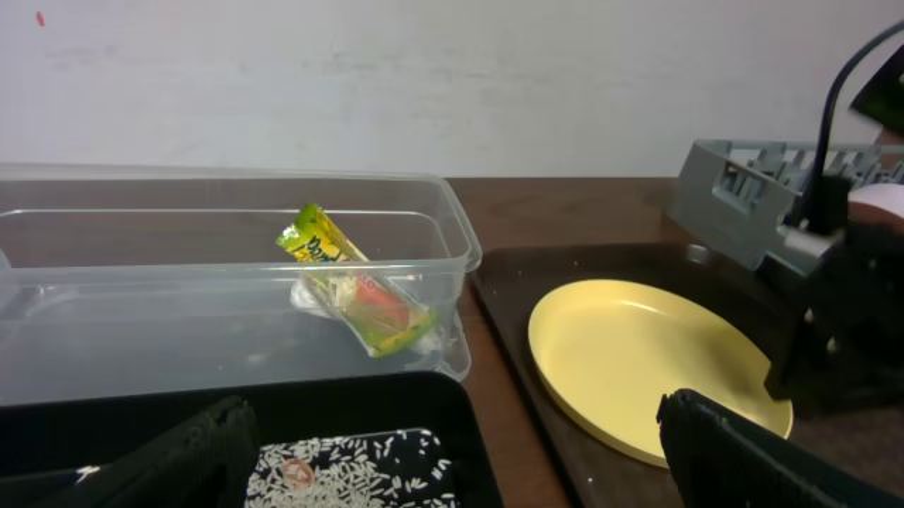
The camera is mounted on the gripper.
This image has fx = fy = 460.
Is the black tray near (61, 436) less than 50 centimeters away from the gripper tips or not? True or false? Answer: true
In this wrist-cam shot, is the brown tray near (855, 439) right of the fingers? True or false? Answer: true
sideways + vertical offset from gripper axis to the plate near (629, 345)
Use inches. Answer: 5.5 inches to the right, then 6.1 inches down
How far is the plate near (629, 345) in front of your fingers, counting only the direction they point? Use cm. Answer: 22.8 centimeters
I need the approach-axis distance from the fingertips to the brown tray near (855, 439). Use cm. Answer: 15.5 centimeters
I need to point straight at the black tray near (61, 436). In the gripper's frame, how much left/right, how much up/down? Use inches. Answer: 7.8 inches to the left, then 4.3 inches down
